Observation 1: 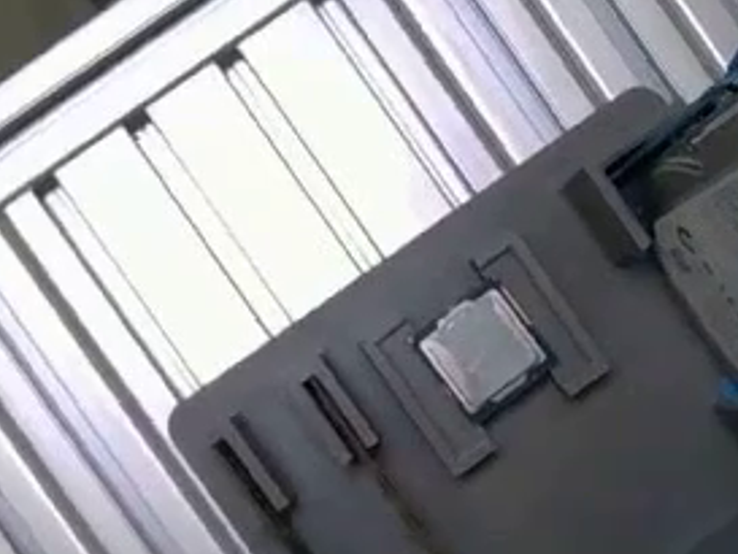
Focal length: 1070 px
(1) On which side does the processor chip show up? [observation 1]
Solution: right
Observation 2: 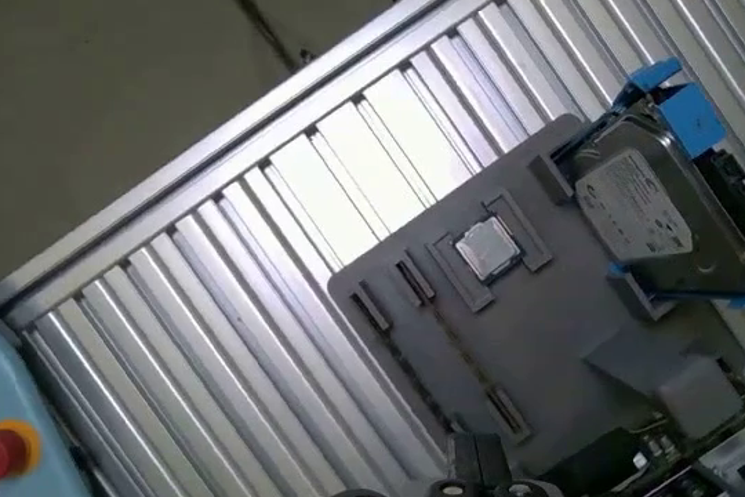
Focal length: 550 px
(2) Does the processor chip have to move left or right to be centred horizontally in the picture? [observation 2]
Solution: left
